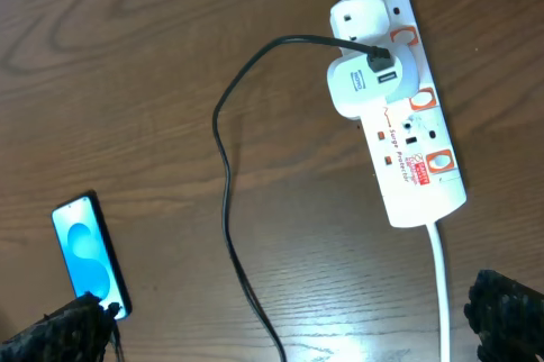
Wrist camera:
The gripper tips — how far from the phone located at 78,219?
roughly 17.1 in
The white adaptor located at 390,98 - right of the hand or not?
Yes.
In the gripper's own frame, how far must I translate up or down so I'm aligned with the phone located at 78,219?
Down: 6.4 in.
